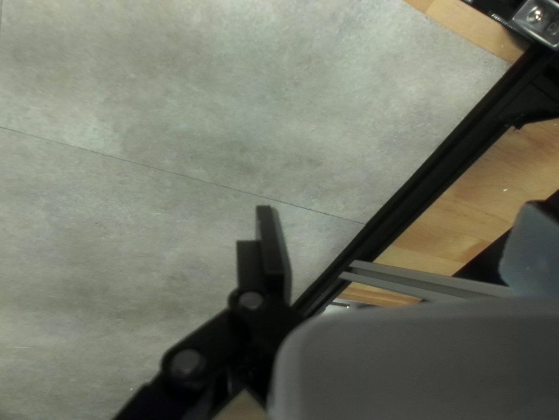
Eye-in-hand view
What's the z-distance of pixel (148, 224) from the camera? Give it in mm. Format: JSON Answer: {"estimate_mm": 334}
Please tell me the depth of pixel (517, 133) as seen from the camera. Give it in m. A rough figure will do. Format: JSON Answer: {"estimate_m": 0.34}
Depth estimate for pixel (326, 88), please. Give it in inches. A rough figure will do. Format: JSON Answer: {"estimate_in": 11}
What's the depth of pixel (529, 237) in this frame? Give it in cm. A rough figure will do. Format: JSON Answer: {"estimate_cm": 15}
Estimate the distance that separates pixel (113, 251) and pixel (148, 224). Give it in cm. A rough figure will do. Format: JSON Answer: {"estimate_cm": 5}
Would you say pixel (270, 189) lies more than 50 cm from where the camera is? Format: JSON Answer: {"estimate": false}
